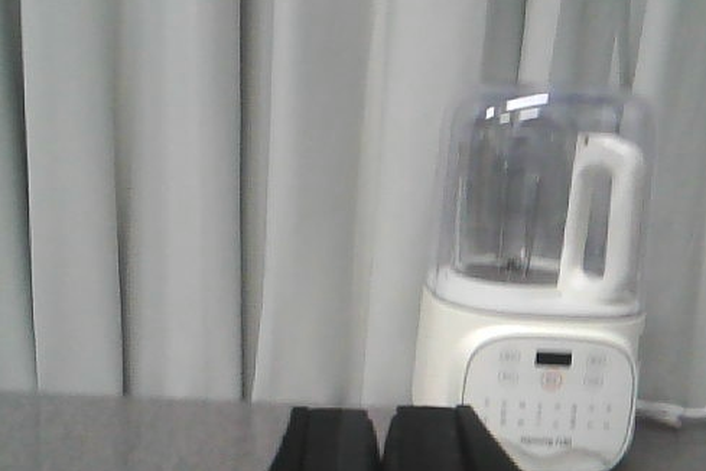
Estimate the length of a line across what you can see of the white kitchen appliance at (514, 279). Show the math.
True size ≈ 19.9 cm
Edge pixels: (429, 272), (639, 291)
Apparent size = sqrt((639 - 429)^2 + (291 - 272)^2) = 211 px
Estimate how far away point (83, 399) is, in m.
0.794
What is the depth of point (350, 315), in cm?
80.7
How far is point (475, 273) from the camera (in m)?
0.686
